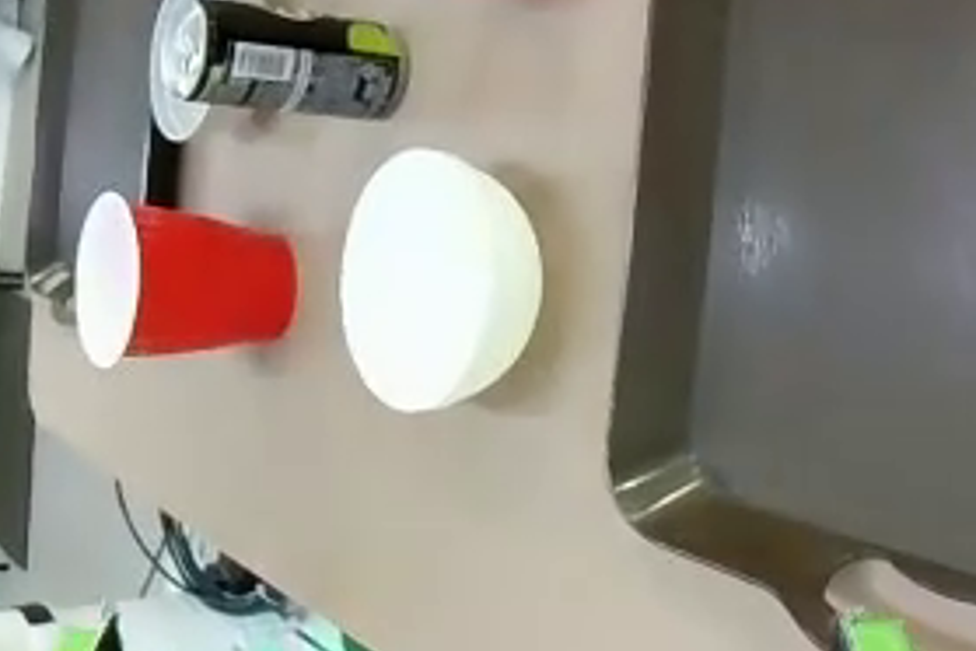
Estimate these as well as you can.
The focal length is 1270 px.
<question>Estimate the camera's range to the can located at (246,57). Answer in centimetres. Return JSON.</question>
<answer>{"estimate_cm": 58.4}</answer>
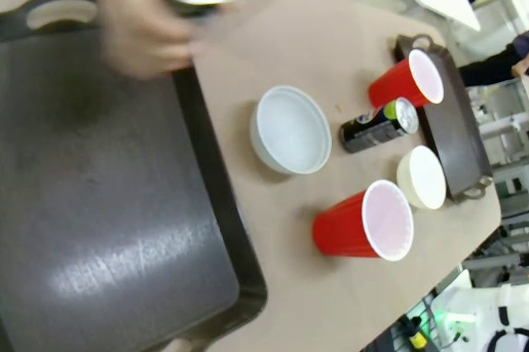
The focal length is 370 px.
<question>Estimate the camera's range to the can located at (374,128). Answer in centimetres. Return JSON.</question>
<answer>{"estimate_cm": 50.5}</answer>
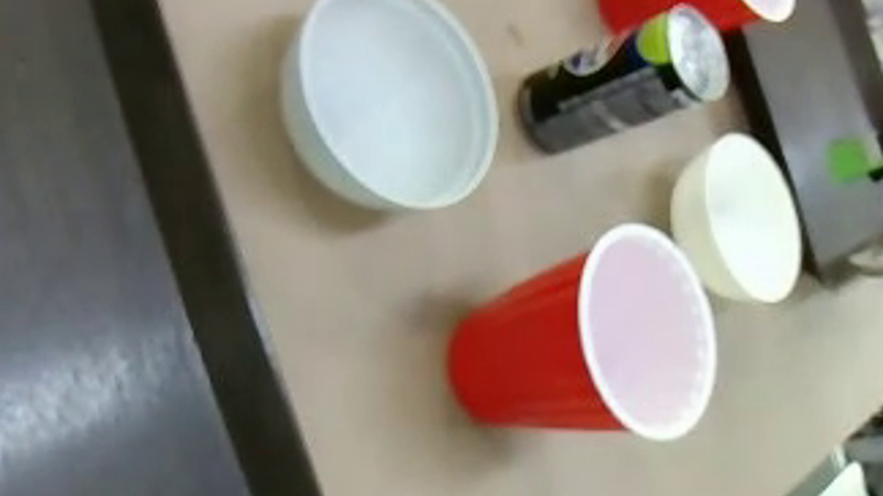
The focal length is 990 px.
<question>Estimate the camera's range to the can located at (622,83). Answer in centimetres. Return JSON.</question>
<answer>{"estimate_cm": 49.9}</answer>
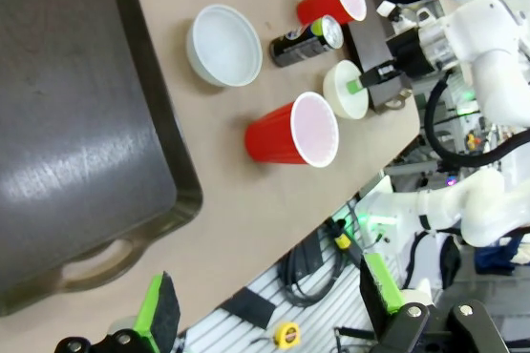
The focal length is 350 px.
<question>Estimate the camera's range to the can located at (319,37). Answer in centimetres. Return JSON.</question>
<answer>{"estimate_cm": 48.1}</answer>
